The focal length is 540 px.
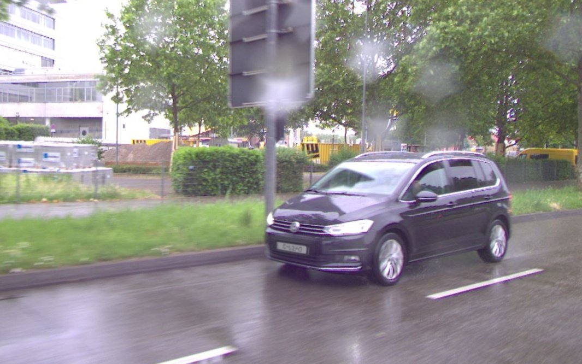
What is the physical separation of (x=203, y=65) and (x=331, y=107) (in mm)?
8472

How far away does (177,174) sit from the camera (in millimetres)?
19570

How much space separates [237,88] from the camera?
493 inches

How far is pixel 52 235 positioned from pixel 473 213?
6171mm

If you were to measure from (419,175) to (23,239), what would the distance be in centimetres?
579

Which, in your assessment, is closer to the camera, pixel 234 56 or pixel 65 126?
pixel 234 56

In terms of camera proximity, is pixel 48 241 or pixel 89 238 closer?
pixel 48 241

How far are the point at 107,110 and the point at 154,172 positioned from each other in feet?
111

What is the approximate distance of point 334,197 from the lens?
7.50 meters

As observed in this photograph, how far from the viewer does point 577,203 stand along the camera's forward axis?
18.4 metres

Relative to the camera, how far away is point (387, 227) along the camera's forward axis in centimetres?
692

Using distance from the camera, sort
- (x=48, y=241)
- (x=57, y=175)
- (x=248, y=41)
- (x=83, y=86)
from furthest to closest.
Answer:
(x=83, y=86) > (x=57, y=175) > (x=248, y=41) > (x=48, y=241)

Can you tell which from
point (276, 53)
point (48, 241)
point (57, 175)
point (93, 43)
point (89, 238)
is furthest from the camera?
point (93, 43)

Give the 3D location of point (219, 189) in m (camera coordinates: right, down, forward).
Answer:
(-2.67, 0.29, 20.11)

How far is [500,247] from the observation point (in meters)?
8.89

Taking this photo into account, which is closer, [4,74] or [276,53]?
[276,53]

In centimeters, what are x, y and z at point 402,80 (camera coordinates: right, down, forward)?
(541, -489, 2823)

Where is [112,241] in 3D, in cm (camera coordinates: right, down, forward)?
(-258, 83, 759)

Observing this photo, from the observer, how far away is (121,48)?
3015 cm

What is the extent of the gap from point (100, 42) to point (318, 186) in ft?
84.9

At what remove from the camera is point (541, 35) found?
23764mm

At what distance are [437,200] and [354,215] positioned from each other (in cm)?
137

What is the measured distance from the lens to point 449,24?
2237 cm
